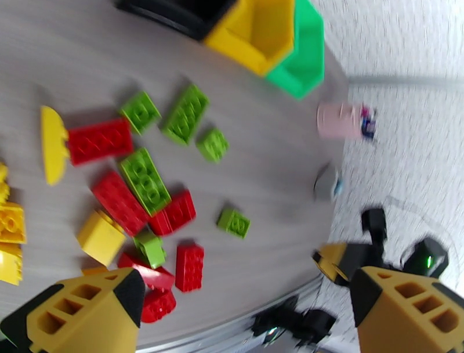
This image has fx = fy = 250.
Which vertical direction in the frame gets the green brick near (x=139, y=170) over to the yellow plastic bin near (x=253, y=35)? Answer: up
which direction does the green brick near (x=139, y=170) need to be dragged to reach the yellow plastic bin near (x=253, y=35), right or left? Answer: right
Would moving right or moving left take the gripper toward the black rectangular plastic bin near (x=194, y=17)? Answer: left
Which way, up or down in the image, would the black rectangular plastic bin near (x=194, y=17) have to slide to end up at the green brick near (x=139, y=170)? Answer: down
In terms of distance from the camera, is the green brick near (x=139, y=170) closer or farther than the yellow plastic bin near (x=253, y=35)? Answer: closer
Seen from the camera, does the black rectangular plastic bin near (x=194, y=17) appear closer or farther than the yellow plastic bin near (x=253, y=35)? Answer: closer
